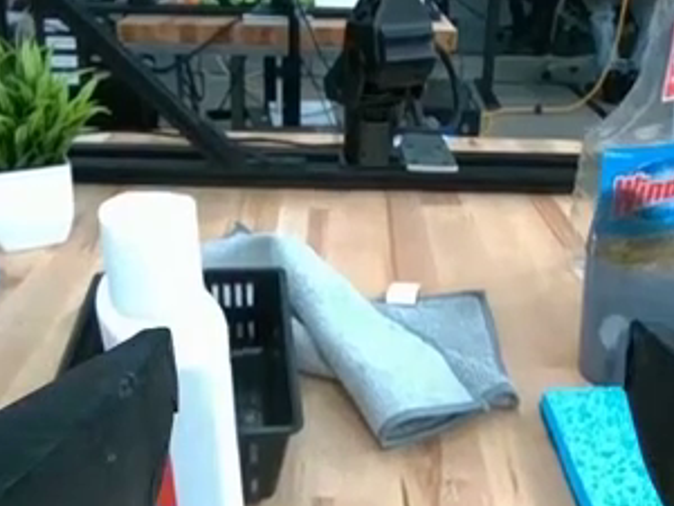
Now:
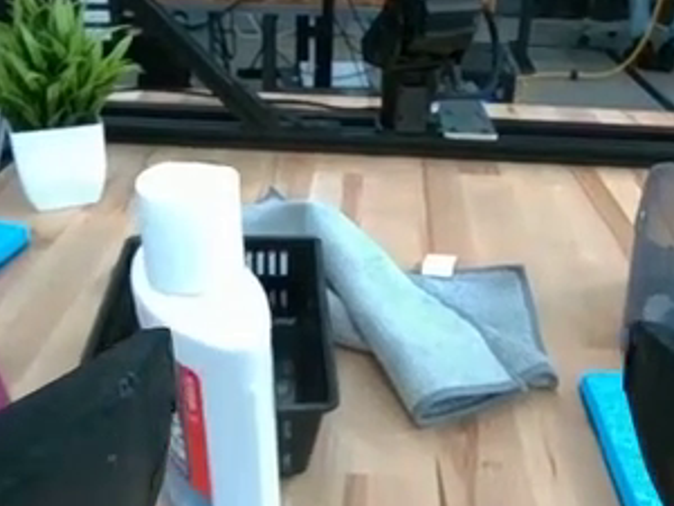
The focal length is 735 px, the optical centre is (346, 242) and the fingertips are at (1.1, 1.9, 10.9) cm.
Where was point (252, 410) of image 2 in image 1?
[215, 430]
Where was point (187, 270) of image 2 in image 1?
[147, 293]
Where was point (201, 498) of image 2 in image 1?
out of view
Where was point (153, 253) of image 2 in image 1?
[116, 278]
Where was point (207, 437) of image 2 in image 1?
[172, 461]
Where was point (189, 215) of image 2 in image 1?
[148, 240]
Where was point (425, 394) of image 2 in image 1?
[389, 416]
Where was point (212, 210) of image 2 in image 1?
[170, 235]
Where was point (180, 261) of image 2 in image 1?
[141, 284]
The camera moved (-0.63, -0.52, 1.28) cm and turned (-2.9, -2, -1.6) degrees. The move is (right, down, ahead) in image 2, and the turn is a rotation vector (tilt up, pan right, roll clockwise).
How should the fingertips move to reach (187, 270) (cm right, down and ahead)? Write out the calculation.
Match in image 1: (147, 293)
Lens distortion: small
Corrected for the turn = (147, 293) rotated by (2.9, 2, 1.6) degrees = (174, 250)
Disparity in y = 250 - 270 = -20 px
Pixels from centre = 250 - 242 = 8 px
Depth = (focal length × move down - pixels from centre × move ahead) / disparity = (735 × (-0.52) - 8 × 1.28) / (-20) = (-382.2 - 10.24) / (-20) = -392.44 / (-20) = 19.6 cm
Right of the camera = (x - centre x) × depth / focal length = (187 - 346) × 19.6 / 735 = -4.2 cm
Down from the camera = (y - centre y) × depth / focal length = (270 - 242) × 19.6 / 735 = 0.7 cm
From the fingertips = (right, down, depth) - fingertips = (-4.2, 0.7, 19.6) - (1.1, 1.9, 10.9) = (-5.3, -1.2, 8.7) cm
If I closed now, would that point be between the fingertips? no
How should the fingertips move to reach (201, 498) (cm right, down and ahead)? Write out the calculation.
Match in image 1: out of view, so can't triangulate
Depth by eye ≈ 21.2 cm
Right of the camera = (x - centre x) × depth / focal length = (201 - 346) × 21.2 / 735 = -4.2 cm
Down from the camera = (y - centre y) × depth / focal length = (498 - 242) × 21.2 / 735 = 7.4 cm
From the fingertips = (right, down, depth) - fingertips = (-4.2, 7.4, 21.2) - (1.1, 1.9, 10.9) = (-5.3, 5.5, 10.3) cm
If I closed now, would that point be between the fingertips? no
